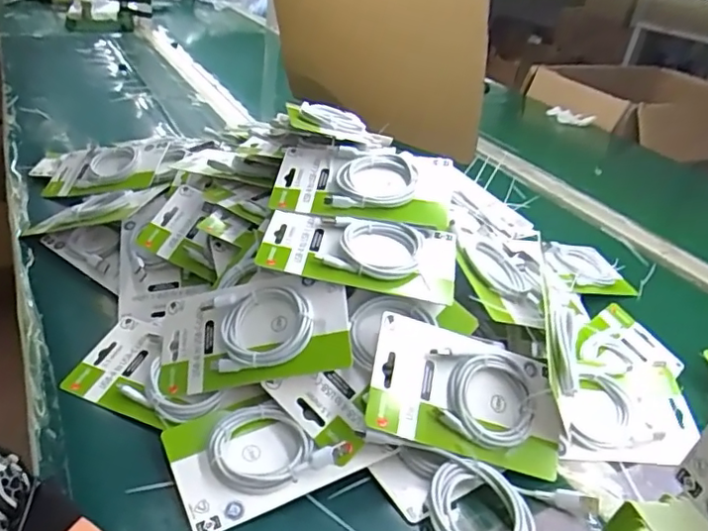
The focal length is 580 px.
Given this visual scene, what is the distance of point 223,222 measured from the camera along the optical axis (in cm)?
62.3

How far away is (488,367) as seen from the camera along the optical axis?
0.507 m

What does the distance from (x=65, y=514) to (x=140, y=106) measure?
1.136m

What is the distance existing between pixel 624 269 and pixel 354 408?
543mm

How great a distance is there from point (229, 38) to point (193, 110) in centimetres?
139.6

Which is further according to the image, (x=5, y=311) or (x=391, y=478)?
(x=5, y=311)

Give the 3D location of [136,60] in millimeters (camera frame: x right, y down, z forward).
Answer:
(-592, -556, 1526)

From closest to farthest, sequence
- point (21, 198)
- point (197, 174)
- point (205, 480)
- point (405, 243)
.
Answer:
point (205, 480), point (405, 243), point (197, 174), point (21, 198)

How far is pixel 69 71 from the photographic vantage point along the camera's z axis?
1.521 metres

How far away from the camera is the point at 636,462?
1.765 ft

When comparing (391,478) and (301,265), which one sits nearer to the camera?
(391,478)

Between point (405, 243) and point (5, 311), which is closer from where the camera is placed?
point (405, 243)

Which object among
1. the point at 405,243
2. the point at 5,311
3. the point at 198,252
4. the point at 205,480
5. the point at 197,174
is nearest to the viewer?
the point at 205,480

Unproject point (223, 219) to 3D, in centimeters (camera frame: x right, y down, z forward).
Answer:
(-14.4, -5.1, 62.5)

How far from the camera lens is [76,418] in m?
0.486

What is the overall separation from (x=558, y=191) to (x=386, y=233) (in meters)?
0.620

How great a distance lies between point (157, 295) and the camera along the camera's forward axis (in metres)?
0.615

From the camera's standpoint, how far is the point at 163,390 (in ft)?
1.639

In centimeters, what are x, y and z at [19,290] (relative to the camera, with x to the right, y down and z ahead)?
(-36.7, 2.8, 60.6)

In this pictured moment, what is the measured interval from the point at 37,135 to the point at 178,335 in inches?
31.81

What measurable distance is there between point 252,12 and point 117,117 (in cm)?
119.3

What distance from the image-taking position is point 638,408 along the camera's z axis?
0.567 m

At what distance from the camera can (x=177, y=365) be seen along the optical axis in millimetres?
516
